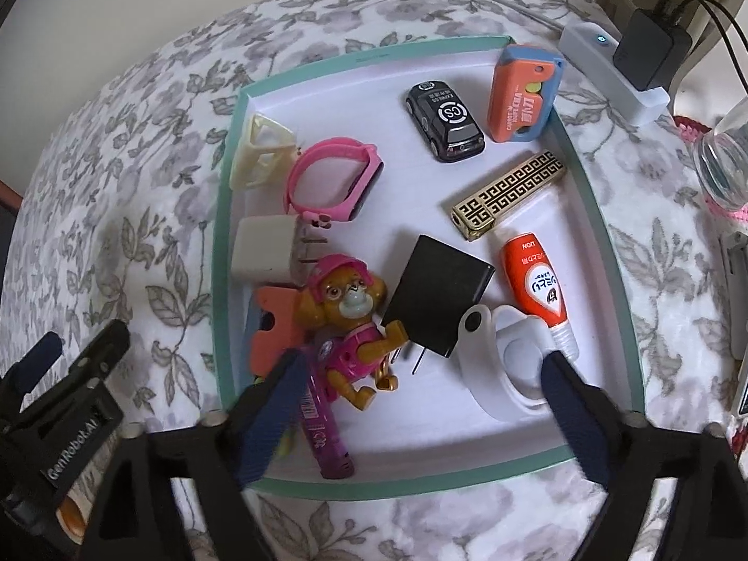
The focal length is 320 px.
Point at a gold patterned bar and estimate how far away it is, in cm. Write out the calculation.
Location: (510, 194)
Endpoints: (497, 178), (516, 206)
Apparent size = sqrt((516 - 497)^2 + (206 - 178)^2) = 34 px
True size ≈ 2.0 cm
Distance from the camera = focal length * true size / apparent size = 320 * 2.0 / 34 = 18.8 cm
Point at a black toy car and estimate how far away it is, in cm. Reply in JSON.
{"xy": [447, 121], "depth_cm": 18.4}
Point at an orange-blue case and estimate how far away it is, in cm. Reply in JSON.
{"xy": [523, 94], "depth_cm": 16.8}
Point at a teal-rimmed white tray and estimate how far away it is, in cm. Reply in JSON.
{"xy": [225, 228], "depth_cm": 18.3}
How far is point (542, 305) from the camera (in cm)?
15.7
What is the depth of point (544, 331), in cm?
15.0
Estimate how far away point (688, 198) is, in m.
0.194
